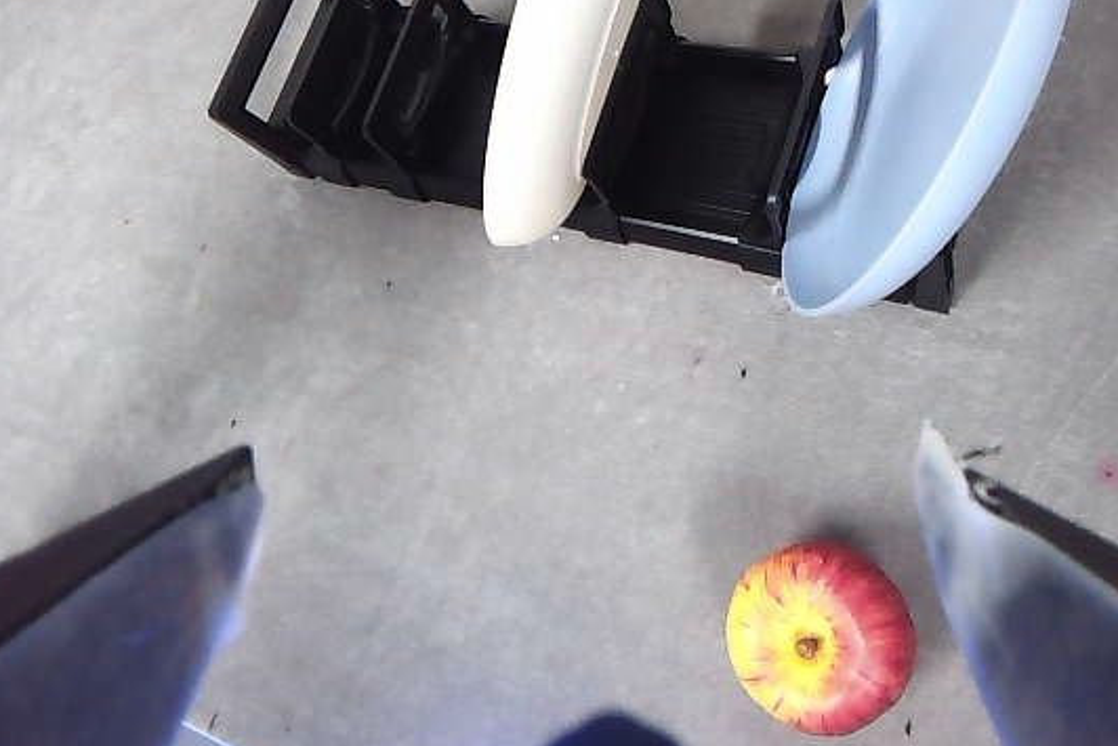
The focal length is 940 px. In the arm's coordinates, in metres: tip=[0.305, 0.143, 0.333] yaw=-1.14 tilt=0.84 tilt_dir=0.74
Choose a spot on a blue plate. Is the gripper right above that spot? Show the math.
Blue plate: pixel (940, 66)
Going straight down, the gripper lands at: (828, 638)
Error right in the picture ≈ 0.074 m
Error up in the picture ≈ 0.217 m
Picture right, in the arm's axes = (cos(yaw), sin(yaw)) = (cos(-1.14), sin(-1.14)) = (0.418, -0.909)
Picture up, in the arm's axes = (-sin(yaw), cos(yaw)) = (0.909, 0.418)
Move = error right · picture right + error up · picture up = 0.074 · (0.418, -0.909) + 0.217 · (0.909, 0.418) = (0.228, 0.023) m
Goal = tip + move = (0.305, 0.143) + (0.228, 0.023) = (0.533, 0.166) m
Length of the move = √(0.228² + 0.023²) = 0.229 m
Lined up (within 0.02 m)? 0.229 ≥ 0.02, so no
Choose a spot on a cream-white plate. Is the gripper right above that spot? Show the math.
Cream-white plate: pixel (572, 24)
Going straight down, the gripper lands at: (828, 638)
Error right in the picture ≈ -0.054 m
Error up in the picture ≈ 0.196 m
Picture right, in the arm's axes = (cos(yaw), sin(yaw)) = (cos(-1.14), sin(-1.14)) = (0.418, -0.909)
Picture up, in the arm's axes = (-sin(yaw), cos(yaw)) = (0.909, 0.418)
Move = error right · picture right + error up · picture up = -0.054 · (0.418, -0.909) + 0.196 · (0.909, 0.418) = (0.156, 0.131) m
Goal = tip + move = (0.305, 0.143) + (0.156, 0.131) = (0.461, 0.274) m
Length of the move = √(0.156² + 0.131²) = 0.204 m
Lined up (within 0.02 m)? 0.204 ≥ 0.02, so no
